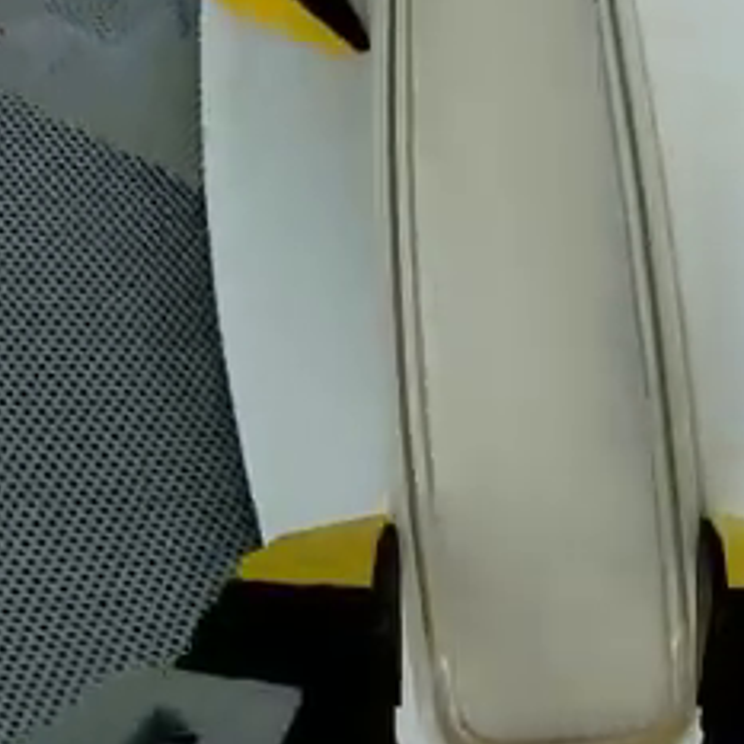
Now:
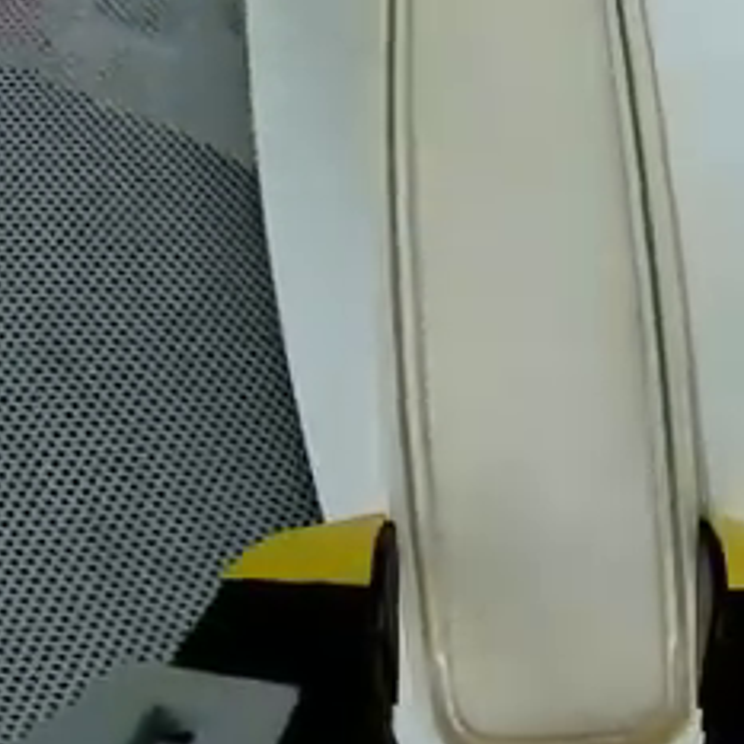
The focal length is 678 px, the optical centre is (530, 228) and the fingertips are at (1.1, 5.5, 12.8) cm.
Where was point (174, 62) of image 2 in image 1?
[124, 63]
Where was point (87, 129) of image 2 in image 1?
[39, 142]
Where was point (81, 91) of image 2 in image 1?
[34, 103]
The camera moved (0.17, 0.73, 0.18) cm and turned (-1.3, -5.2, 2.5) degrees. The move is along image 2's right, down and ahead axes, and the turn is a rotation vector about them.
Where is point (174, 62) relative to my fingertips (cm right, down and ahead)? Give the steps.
Match in image 1: (124, 63)
Lens distortion: too large to triangulate
Estimated depth ~ 23.8 cm
Right of the camera ~ -14.2 cm
Down from the camera ~ -6.6 cm
From the fingertips = (right, down, depth) - fingertips = (-14.2, -6.6, 23.8) - (1.1, 5.5, 12.8) = (-15.3, -12.1, 11.0) cm
Between the fingers? no
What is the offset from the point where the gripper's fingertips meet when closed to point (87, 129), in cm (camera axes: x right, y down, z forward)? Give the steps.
Match in image 1: (39, 142)
Lens distortion: too large to triangulate
Estimated depth ~ 21.1 cm
Right of the camera ~ -16.4 cm
Down from the camera ~ -3.7 cm
From the fingertips = (right, down, depth) - fingertips = (-16.4, -3.7, 21.1) - (1.1, 5.5, 12.8) = (-17.5, -9.2, 8.3) cm
Between the fingers? no
